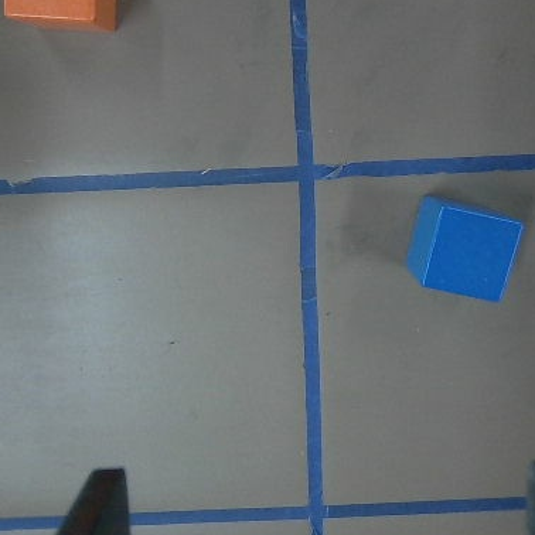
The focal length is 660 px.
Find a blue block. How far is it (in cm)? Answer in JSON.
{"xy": [462, 252], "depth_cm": 37.8}
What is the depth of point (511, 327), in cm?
43.8
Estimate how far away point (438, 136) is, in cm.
41.4
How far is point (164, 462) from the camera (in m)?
0.46
